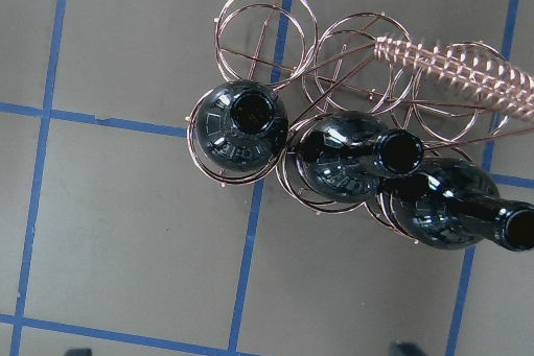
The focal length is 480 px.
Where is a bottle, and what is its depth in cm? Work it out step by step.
Location: (349, 151)
Edge pixels: (333, 113), (379, 188)
Size in the image = √((379 - 333)² + (188 - 113)²) = 88 px
Real size ≈ 6.6 cm
Distance = focal length · real size / size in the image = 480 · 6.6 / 88 = 36.0 cm
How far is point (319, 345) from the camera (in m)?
0.536
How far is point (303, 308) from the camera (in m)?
0.534
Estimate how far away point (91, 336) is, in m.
0.547
